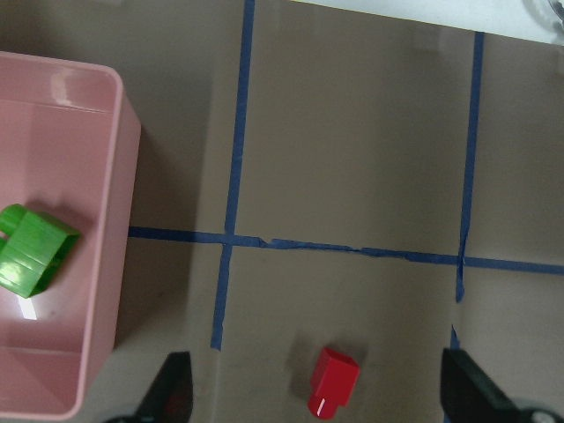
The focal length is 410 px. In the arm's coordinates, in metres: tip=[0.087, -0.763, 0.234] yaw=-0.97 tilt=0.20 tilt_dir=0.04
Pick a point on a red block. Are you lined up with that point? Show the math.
Red block: at (336, 374)
Where the gripper would land: (271, 291)
Error right in the image: about 0.056 m
Error up in the image: about -0.072 m
Image right, in the arm's axes = (cos(yaw), sin(yaw)) = (cos(-0.97), sin(-0.97)) = (0.565, -0.825)
Image up, in the arm's axes = (-sin(yaw), cos(yaw)) = (0.825, 0.565)
Move = error right * image right + error up * image up = 0.056 * (0.565, -0.825) + (-0.072) * (0.825, 0.565) = (-0.028, -0.087) m
Goal = tip + move = (0.087, -0.763) + (-0.028, -0.087) = (0.059, -0.850) m
Distance to move = sqrt((-0.028)^2 + (-0.087)^2) = 0.091 m
Lined up (within 0.02 m)? 0.091 >= 0.02, so no
